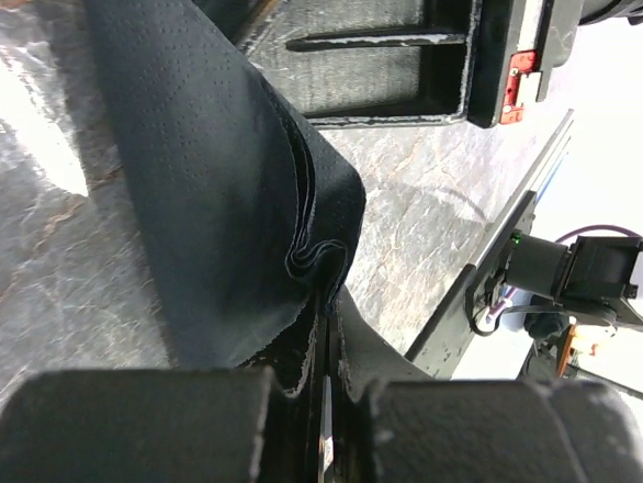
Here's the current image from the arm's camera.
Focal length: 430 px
[request] Estimate the distance between the camera and point [61, 192]. Measure in cm. Answer in JSON.
[reply] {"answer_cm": 11.3}
[request] How far from point [514, 144] is point [115, 10] (cm)? Answer in JSON.
[reply] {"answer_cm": 41.6}
[request] the depth at point [425, 165] (cm)? Answer in JSON.
[reply] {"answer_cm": 28.0}
[request] Identify whichever of point [20, 134] and point [484, 226] lies farther from the camera. Answer in JSON.
[reply] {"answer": "point [484, 226]"}
[request] Measure the straight-line distance from point [425, 165] to point [484, 226]. Measure in cm. Answer in JSON.
[reply] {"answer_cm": 18.1}
[request] Check which of point [115, 10] and point [510, 370] is farther from the camera. Answer in JSON.
[reply] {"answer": "point [510, 370]"}
